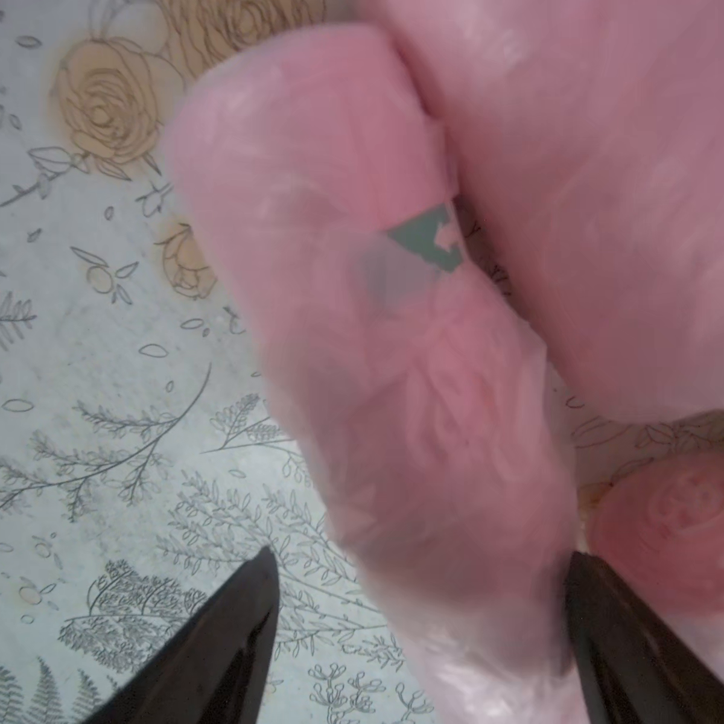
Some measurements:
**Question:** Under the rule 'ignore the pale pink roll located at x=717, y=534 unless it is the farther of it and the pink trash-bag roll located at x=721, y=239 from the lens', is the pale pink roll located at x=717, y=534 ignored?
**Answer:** no

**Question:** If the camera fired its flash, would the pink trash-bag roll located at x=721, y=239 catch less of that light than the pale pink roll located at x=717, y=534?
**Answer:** no

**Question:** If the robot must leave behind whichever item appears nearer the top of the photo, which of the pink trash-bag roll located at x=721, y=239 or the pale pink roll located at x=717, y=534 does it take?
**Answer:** the pale pink roll

